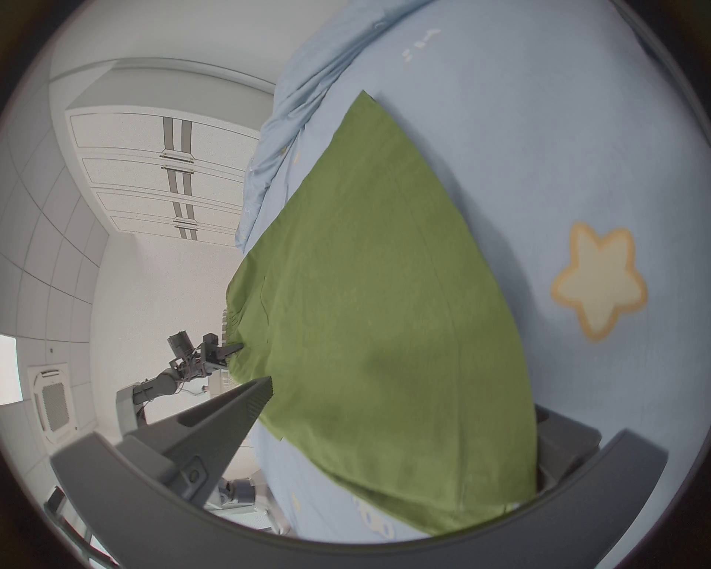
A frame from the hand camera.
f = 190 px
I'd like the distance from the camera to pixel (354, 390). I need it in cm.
11.4cm
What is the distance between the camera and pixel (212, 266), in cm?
198.3cm
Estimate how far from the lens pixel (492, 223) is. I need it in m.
0.064m
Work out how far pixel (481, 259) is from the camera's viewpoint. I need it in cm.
6.7cm
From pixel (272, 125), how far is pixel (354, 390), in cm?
61.6cm
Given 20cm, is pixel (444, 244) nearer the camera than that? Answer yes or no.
Yes
